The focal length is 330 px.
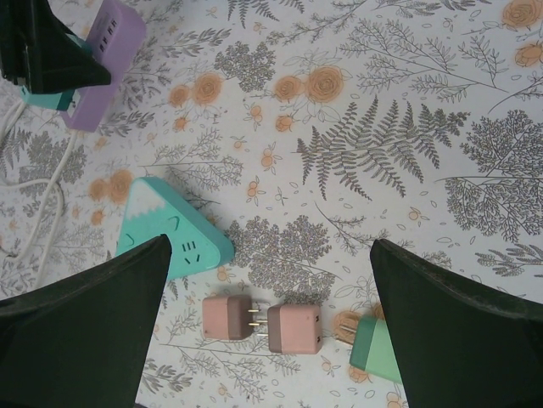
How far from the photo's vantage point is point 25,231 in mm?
510

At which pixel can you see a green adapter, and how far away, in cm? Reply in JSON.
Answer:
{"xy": [374, 350], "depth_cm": 26.8}

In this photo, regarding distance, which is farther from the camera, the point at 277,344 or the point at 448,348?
the point at 277,344

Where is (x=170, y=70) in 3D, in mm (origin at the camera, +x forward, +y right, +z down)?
(434, -135, -173)

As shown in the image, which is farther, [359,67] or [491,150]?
[359,67]

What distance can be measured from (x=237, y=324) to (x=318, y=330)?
77 millimetres

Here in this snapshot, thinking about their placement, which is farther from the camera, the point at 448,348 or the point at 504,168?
the point at 504,168

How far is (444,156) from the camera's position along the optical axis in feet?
0.96

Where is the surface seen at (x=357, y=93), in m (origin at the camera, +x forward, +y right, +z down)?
(0.330, 0.084, -0.109)

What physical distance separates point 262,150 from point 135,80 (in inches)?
9.04

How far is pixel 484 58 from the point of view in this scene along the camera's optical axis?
0.29 metres

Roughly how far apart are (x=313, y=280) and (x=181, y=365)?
18.2 cm

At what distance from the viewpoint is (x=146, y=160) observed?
0.43 metres

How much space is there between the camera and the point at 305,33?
14.25 inches

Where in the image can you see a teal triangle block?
[170, 234]

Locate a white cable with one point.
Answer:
[49,189]

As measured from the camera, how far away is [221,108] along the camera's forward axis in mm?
393

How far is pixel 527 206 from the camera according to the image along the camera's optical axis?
26.3cm

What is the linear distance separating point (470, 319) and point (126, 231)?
0.36 m

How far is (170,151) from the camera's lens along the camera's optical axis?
41.5 cm
